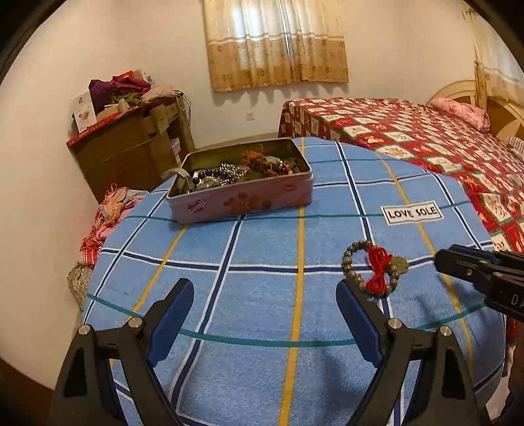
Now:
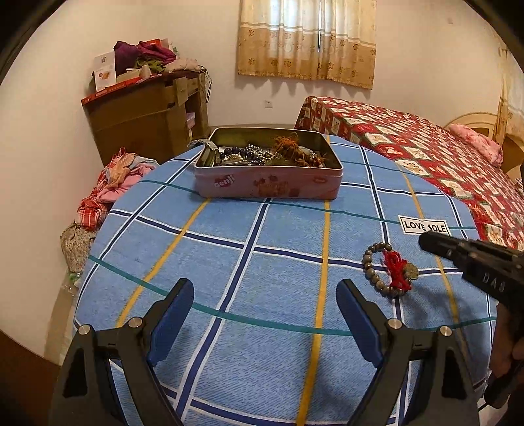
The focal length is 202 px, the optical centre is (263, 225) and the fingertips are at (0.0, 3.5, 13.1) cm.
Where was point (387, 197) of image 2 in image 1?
[367, 190]
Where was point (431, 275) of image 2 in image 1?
[423, 265]
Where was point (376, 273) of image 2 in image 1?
[357, 274]
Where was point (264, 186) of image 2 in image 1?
[235, 204]
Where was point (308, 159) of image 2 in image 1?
[277, 168]
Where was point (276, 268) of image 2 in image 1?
[250, 286]
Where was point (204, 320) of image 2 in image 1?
[185, 342]
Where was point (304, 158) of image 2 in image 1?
[272, 167]
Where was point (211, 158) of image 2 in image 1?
[186, 185]
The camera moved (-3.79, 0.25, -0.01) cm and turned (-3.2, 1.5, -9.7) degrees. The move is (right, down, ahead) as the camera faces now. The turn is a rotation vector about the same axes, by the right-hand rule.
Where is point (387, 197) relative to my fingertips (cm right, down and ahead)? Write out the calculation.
Same point in image 1: (367, 190)
Lens distortion: too large to triangulate
Depth by eye ≈ 27.1 cm
Right of the camera ≈ 19.3 cm
Down from the camera ≈ -4.4 cm
Offset = (right, down, depth) - fingertips = (19.3, -4.4, 27.1) - (0.0, 3.5, 13.1) = (19.3, -7.9, 14.0) cm
Between the fingers? no
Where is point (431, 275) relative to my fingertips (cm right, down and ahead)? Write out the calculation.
Same point in image 1: (423, 265)
Lens distortion: too large to triangulate
Depth by eye ≈ 16.7 cm
Right of the camera ≈ 19.3 cm
Down from the camera ≈ 5.7 cm
Offset = (right, down, depth) - fingertips = (19.3, 5.7, 16.7) - (0.0, 3.5, 13.1) = (19.3, 2.2, 3.6) cm
Between the fingers? no
